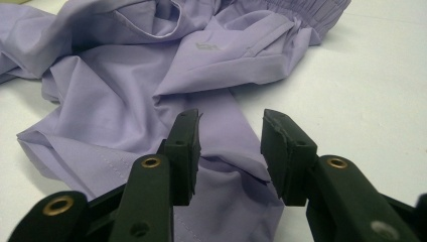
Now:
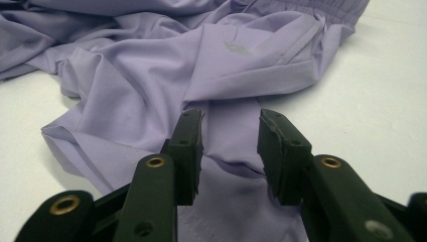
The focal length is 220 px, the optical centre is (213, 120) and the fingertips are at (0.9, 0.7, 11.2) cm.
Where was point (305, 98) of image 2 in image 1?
[277, 92]
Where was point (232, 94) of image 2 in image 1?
[199, 86]
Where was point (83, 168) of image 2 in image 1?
[59, 172]
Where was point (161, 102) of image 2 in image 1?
[140, 102]
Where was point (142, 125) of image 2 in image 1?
[121, 126]
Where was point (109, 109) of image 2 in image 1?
[86, 112]
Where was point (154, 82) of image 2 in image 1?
[133, 82]
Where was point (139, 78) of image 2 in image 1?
[118, 79]
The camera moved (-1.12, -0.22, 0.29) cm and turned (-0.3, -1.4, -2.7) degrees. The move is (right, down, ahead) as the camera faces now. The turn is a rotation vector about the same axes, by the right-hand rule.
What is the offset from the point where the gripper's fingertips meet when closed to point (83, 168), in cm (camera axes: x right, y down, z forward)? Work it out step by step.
Same point in image 1: (59, 172)
Lens distortion: small
Without the rotation = (59, 172) rotated by (0.3, 1.4, 2.7) degrees = (65, 163)
Parallax in x = 65 − 83 = -18 px
Pixels from centre = 65 − 213 = -148 px
Depth = (focal length × move right − pixels from centre × move ahead) ÷ parallax = (220 × (-1.12) − (-148) × 0.29) ÷ (-18) = (-246.4 − (-42.92)) ÷ (-18) = -203.48 ÷ (-18) = 11.3 cm
Right of the camera = (x − centre x) × depth ÷ focal length = (83 − 213) × 11.3 ÷ 220 = -6.7 cm
Down from the camera = (y − centre y) × depth ÷ focal length = (168 − 120) × 11.3 ÷ 220 = 2.5 cm
From the fingertips = (right, down, depth) − fingertips = (-6.7, 2.5, 11.3) − (0.9, 0.7, 11.2) = (-7.6, 1.8, 0.1) cm
Between the fingers? no
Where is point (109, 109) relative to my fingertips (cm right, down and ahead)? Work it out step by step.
Same point in image 1: (86, 112)
Lens distortion: small
Without the rotation = (86, 112) rotated by (0.3, 1.4, 2.7) degrees = (94, 105)
Parallax in x = 94 − 109 = -15 px
Pixels from centre = 94 − 213 = -119 px
Depth = (focal length × move right − pixels from centre × move ahead) ÷ parallax = (220 × (-1.12) − (-119) × 0.29) ÷ (-15) = (-246.4 − (-34.51)) ÷ (-15) = -211.89 ÷ (-15) = 14.1 cm
Right of the camera = (x − centre x) × depth ÷ focal length = (109 − 213) × 14.1 ÷ 220 = -6.7 cm
Down from the camera = (y − centre y) × depth ÷ focal length = (109 − 120) × 14.1 ÷ 220 = -0.7 cm
From the fingertips = (right, down, depth) − fingertips = (-6.7, -0.7, 14.1) − (0.9, 0.7, 11.2) = (-7.6, -1.4, 2.9) cm
Between the fingers? no
